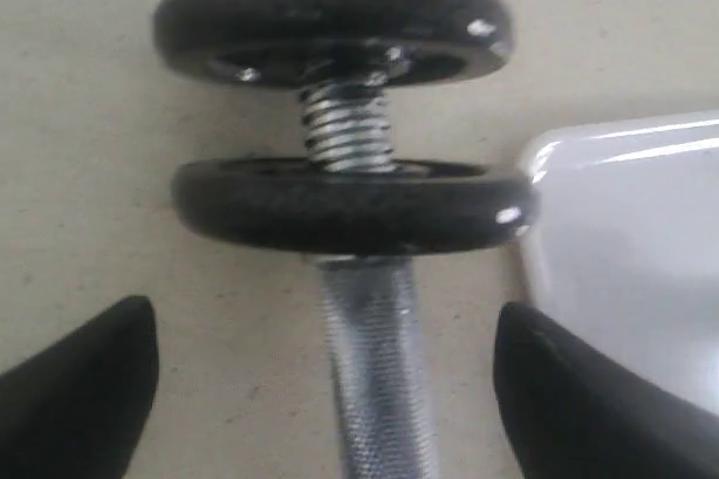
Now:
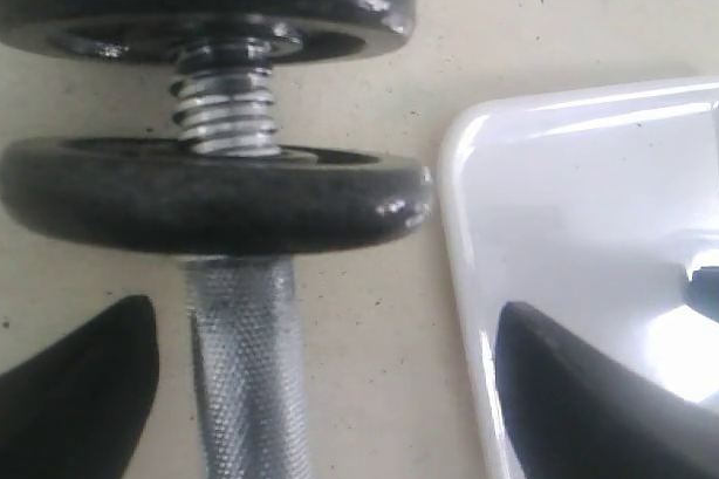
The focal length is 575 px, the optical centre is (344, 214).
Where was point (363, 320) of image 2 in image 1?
[445, 332]
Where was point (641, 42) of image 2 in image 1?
[702, 72]
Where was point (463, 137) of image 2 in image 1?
[534, 162]
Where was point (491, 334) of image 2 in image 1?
hidden
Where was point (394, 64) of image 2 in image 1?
[469, 95]
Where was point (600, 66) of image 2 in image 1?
[663, 95]
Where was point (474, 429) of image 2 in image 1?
hidden
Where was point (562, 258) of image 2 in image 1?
[634, 280]
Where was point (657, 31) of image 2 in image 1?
[718, 61]
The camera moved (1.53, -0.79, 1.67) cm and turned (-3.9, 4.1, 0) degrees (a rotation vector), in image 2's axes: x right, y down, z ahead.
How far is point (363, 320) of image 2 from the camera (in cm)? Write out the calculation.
Same point in image 1: (445, 332)
Lens distortion: small
Corrected for the turn = (445, 332) rotated by (3.9, -4.1, 0) degrees = (402, 291)
Parallax in x = 402 - 363 = 39 px
Pixels from centre = 402 - 344 = 58 px
Depth = (focal length * move right - pixels from centre * move ahead) / parallax = (575 * 1.53 - 58 * 1.67) / 39 = (879.75 - 96.86) / 39 = 782.89 / 39 = 20.1 cm
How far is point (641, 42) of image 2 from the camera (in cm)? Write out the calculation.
Same point in image 1: (702, 72)
Lens distortion: small
Corrected for the turn = (702, 72) rotated by (3.9, -4.1, 0) degrees = (653, 36)
Parallax in x = 653 - 641 = 12 px
Pixels from centre = 653 - 344 = 309 px
Depth = (focal length * move right - pixels from centre * move ahead) / parallax = (575 * 1.53 - 309 * 1.67) / 12 = (879.75 - 516.03) / 12 = 363.72 / 12 = 30.3 cm
